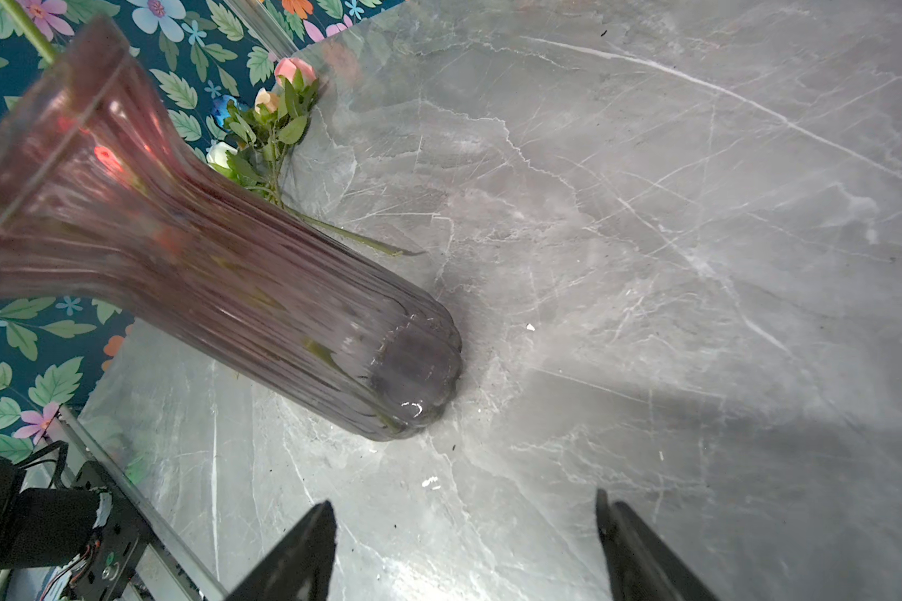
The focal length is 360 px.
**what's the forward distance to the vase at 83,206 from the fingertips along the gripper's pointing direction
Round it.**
4 centimeters more.

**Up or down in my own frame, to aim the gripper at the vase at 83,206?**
It's up in the gripper's frame.

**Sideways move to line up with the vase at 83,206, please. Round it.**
I'd say 10 centimeters left.

